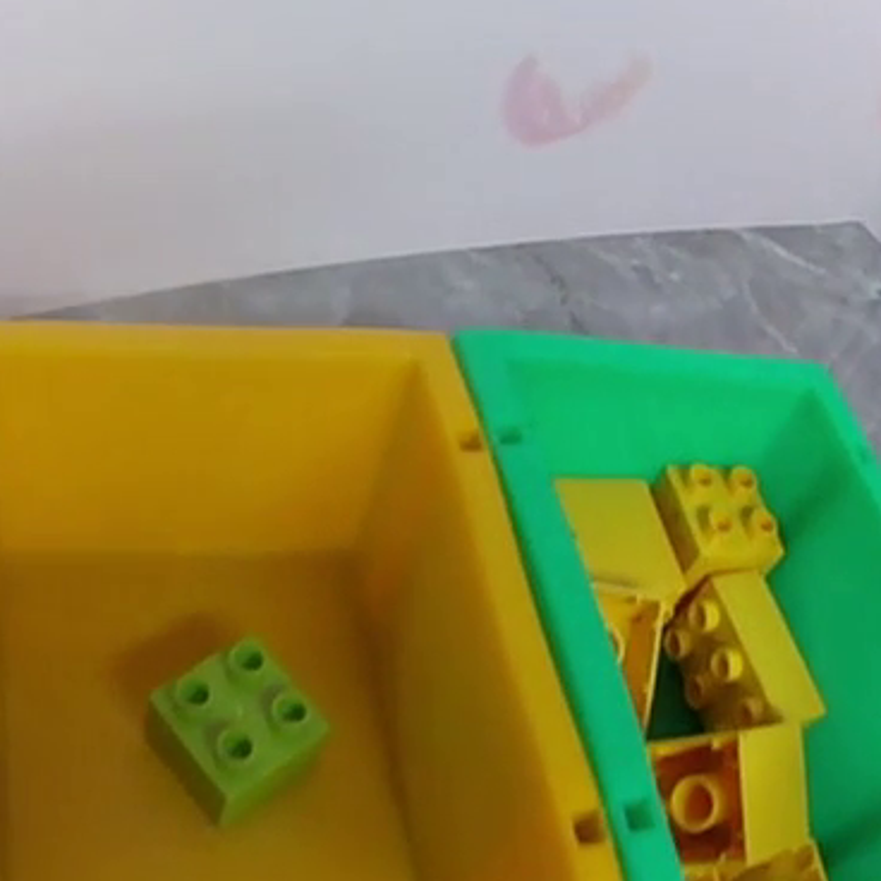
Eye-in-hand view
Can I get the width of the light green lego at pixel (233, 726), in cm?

Around 3.4 cm across.

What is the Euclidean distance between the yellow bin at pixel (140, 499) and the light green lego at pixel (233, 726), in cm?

Around 6.5 cm.

